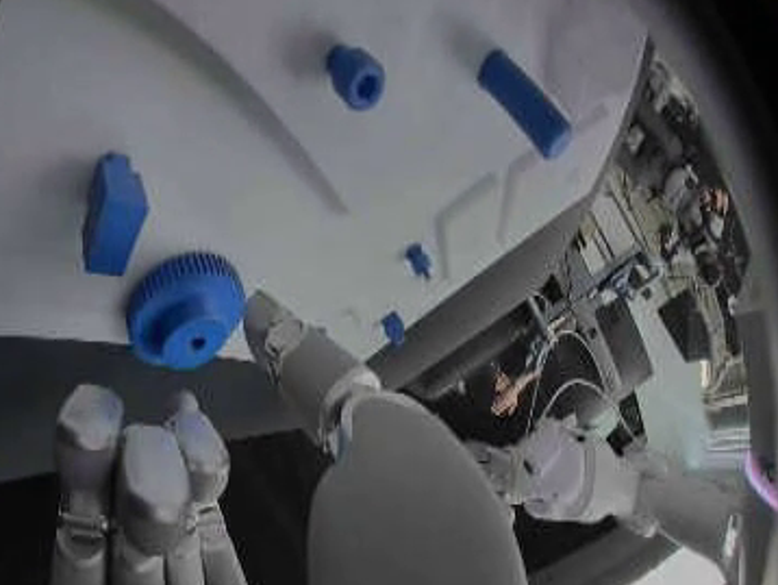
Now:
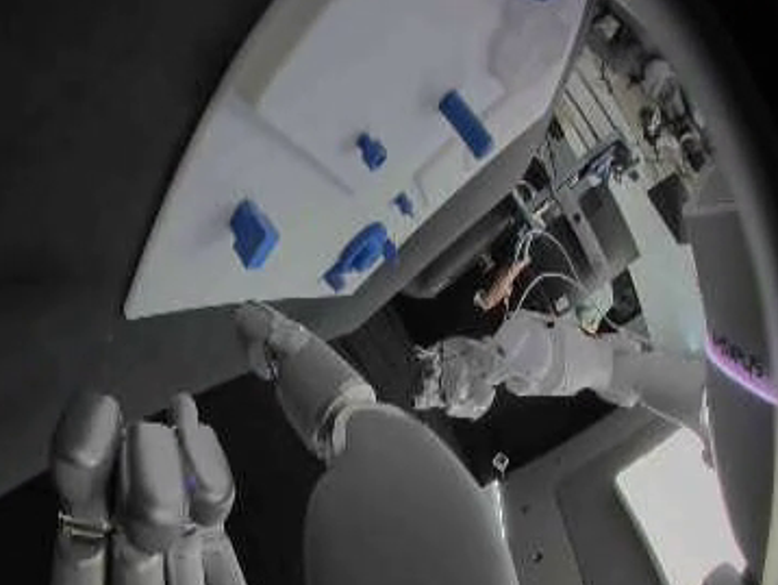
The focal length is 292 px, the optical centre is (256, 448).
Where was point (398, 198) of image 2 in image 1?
[412, 252]
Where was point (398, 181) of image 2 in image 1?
[413, 219]
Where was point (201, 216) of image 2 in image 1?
[37, 178]
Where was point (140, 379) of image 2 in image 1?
[31, 424]
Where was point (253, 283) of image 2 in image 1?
hidden
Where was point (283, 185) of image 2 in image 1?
[200, 146]
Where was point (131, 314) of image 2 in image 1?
out of view
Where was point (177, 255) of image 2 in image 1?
[14, 246]
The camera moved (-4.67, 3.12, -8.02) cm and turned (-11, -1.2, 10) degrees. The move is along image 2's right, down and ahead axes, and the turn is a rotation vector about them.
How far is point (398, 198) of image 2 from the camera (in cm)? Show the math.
In image 1: (412, 252)
Lens distortion: too large to triangulate
Estimated depth ≈ 22.2 cm
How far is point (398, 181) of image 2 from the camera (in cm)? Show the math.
In image 1: (413, 219)
Lens distortion: too large to triangulate
Estimated depth ≈ 19.7 cm
